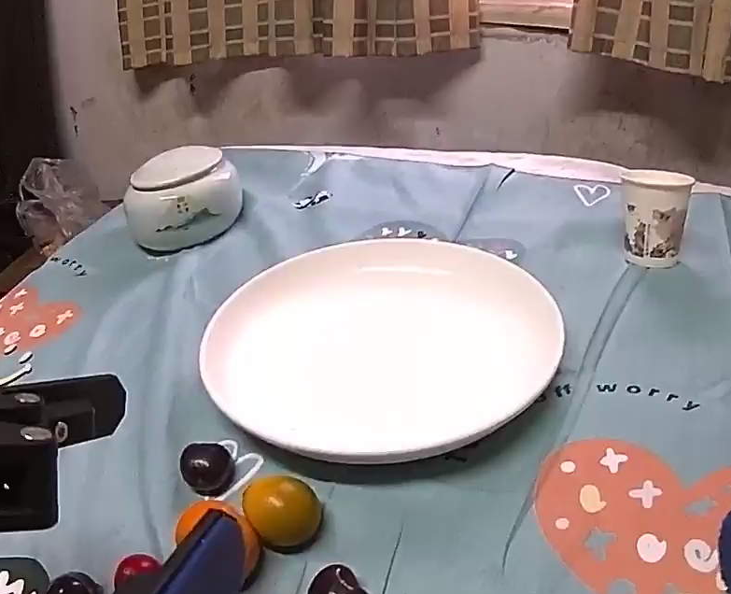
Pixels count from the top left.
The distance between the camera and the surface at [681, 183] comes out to 17.5 in.
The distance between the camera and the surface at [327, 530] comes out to 11.6 in.
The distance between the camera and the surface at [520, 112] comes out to 44.4 in.
